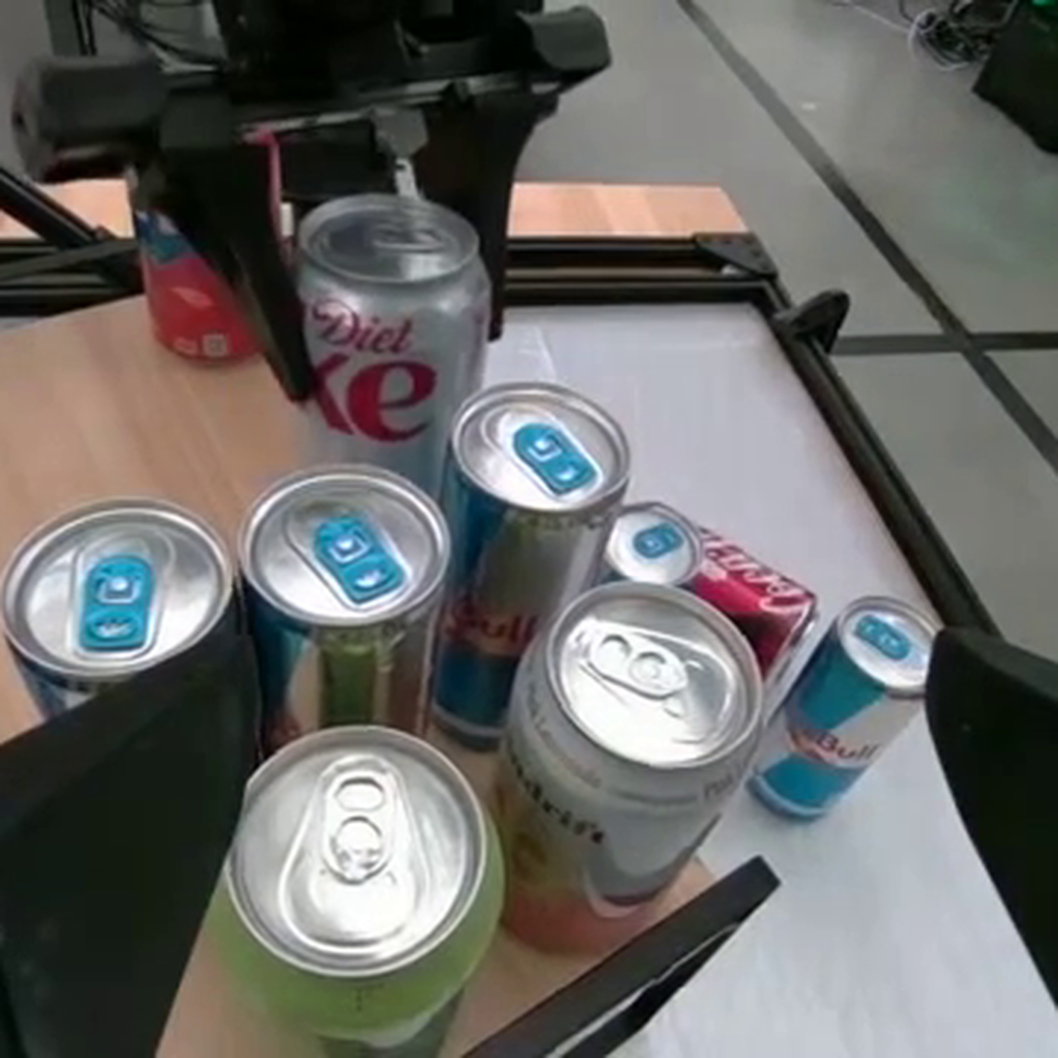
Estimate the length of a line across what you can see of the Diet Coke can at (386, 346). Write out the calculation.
Actual span: about 5.7 cm
Opposite edges: (309, 356), (493, 333)
Span in pixels = sqrt((493 - 309)^2 + (356 - 333)^2) = 185 px
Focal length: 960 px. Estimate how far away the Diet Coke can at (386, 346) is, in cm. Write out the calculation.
Distance = focal length * actual span / span in pixels = 960 * 5.7 / 185 = 29.6 cm
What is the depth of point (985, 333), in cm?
246.8
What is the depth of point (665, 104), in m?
3.145
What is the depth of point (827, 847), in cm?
50.2
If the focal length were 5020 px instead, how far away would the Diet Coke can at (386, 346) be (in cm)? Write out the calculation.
Distance = focal length * actual span / span in pixels = 5020 * 5.7 / 185 = 154.7 cm
